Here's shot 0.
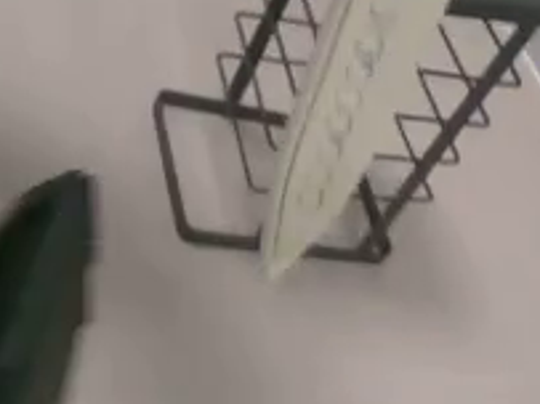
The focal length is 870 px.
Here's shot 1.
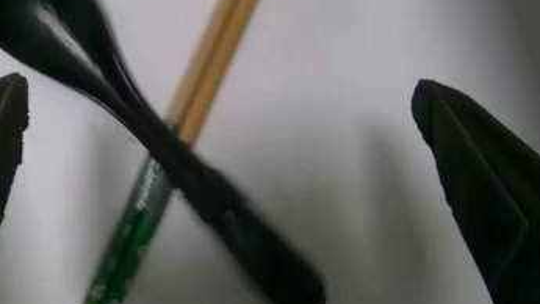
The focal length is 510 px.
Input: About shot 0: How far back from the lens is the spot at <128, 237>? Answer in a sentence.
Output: The z-distance from the camera to the spot at <128, 237> is 50.1 cm.
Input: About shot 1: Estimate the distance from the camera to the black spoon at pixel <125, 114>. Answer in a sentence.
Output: Measured from the camera, the black spoon at pixel <125, 114> is 17.7 cm away.
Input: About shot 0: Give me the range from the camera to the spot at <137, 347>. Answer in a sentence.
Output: Judging by eye, the spot at <137, 347> is 45.7 cm from the camera.
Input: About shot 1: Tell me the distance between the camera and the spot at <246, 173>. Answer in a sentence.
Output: The estimated depth of the spot at <246, 173> from the camera is 19.5 cm.
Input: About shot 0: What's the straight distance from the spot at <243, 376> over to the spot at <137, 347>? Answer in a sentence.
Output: From the spot at <243, 376> to the spot at <137, 347> it is 6.2 cm.
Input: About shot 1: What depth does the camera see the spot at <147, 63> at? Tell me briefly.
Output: The scene depth at the spot at <147, 63> is 18.9 cm.
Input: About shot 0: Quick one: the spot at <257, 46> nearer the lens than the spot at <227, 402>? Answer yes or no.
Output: No.
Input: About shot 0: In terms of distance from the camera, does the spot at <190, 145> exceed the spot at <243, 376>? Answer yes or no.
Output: Yes.
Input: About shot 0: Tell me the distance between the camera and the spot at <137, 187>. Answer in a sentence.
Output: Seen from the camera, the spot at <137, 187> lies at a depth of 53.0 cm.
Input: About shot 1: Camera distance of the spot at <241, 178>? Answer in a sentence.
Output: Judging by eye, the spot at <241, 178> is 19.5 cm from the camera.
